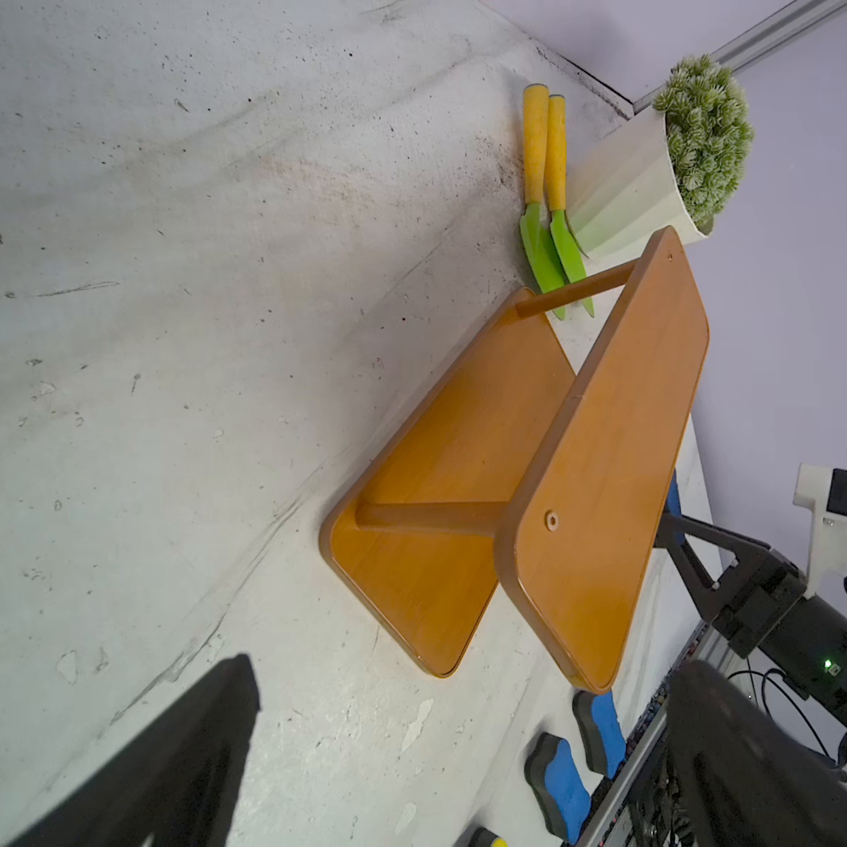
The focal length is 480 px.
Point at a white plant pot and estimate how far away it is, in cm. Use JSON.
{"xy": [624, 186], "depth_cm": 47.2}
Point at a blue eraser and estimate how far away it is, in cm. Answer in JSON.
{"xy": [553, 774], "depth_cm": 36.7}
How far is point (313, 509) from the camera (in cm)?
27.6
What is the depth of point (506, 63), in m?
0.49
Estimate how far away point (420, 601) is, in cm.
31.2
